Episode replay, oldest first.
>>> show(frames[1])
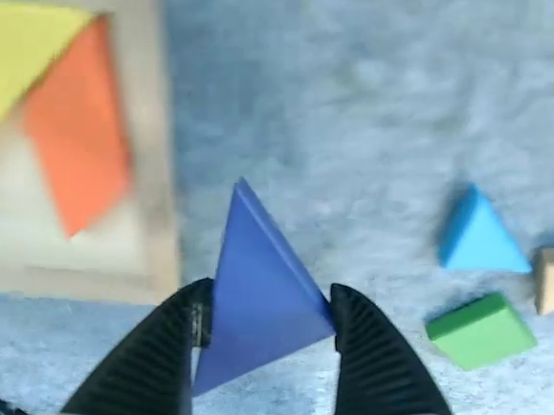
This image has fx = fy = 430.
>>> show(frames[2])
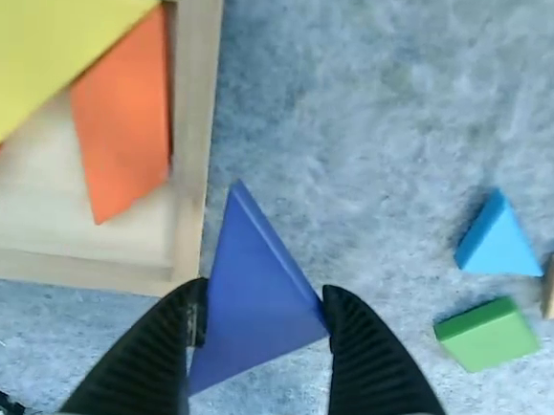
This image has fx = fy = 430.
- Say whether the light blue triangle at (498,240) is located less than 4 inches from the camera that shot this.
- no
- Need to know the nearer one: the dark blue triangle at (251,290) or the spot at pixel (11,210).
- the dark blue triangle at (251,290)
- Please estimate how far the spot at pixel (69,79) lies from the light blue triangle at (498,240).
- 5.5 inches
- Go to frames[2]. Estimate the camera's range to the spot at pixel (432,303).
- 7.3 inches
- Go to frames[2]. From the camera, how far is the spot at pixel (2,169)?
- 5.5 inches
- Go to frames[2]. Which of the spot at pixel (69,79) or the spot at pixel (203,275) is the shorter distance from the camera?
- the spot at pixel (69,79)
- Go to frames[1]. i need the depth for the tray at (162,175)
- 5.1 inches
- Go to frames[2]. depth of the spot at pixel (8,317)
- 7.7 inches
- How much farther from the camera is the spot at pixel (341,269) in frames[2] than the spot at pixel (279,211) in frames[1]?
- 0.9 inches
